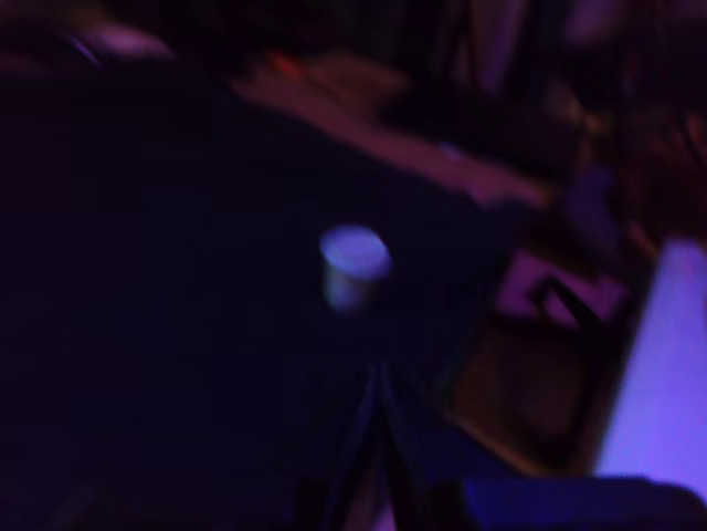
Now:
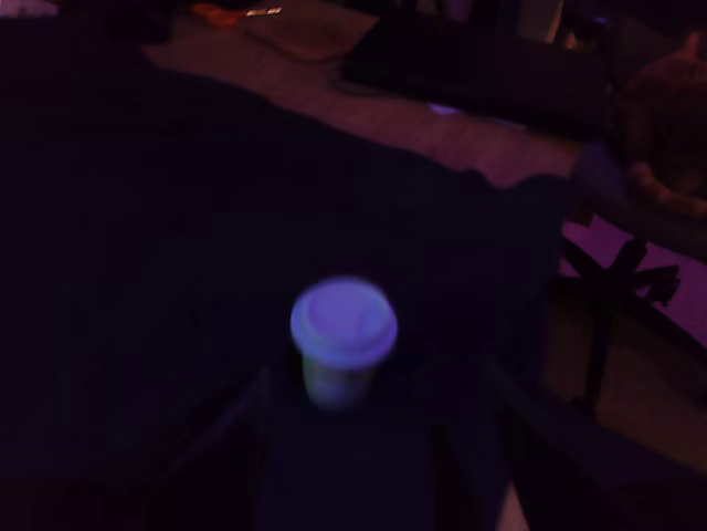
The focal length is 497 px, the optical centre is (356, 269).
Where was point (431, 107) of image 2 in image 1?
[442, 146]
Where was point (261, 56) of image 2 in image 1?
[318, 98]
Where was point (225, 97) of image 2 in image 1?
[290, 123]
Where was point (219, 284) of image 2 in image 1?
[277, 236]
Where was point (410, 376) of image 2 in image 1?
[394, 301]
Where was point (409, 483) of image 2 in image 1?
[384, 351]
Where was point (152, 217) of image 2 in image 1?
[236, 193]
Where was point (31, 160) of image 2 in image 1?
[156, 149]
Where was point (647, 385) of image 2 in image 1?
hidden
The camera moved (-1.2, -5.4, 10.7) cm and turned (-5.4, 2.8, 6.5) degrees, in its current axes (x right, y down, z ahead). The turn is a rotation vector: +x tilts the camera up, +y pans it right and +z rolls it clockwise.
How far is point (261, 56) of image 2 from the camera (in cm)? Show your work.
In image 1: (318, 98)
Lens distortion: small
Corrected for the turn = (318, 98) rotated by (5.4, -2.8, -6.5) degrees = (269, 50)
Parallax in x = 269 - 261 = 8 px, too small to triangulate
Depth ≈ 43.9 cm
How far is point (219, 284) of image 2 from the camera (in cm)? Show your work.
In image 1: (277, 236)
Lens distortion: small
Corrected for the turn = (277, 236) rotated by (5.4, -2.8, -6.5) degrees = (245, 199)
Parallax in y = 199 - 284 = -85 px
Pixels from centre = 199 - 269 = -70 px
Depth = (focal length × move down - pixels from centre × move ahead) / parallax = (497 × (-5.4) - (-70) × 10.7) / (-85) = (-2683.8 - (-749)) / (-85) = -1934.8 / (-85) = 22.8 cm
